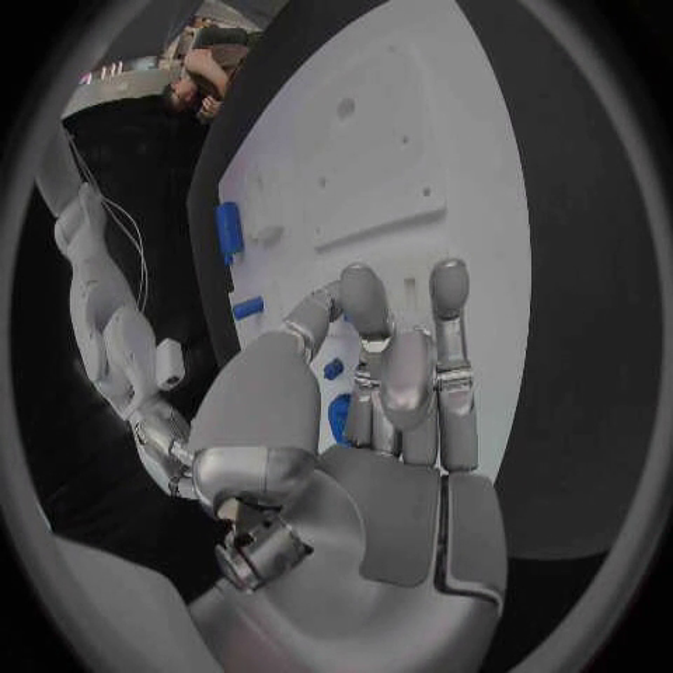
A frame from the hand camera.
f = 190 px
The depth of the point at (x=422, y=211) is 99 mm.
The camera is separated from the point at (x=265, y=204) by 189 mm.
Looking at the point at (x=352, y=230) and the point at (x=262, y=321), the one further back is the point at (x=262, y=321).
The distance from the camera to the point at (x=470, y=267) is 96 mm.
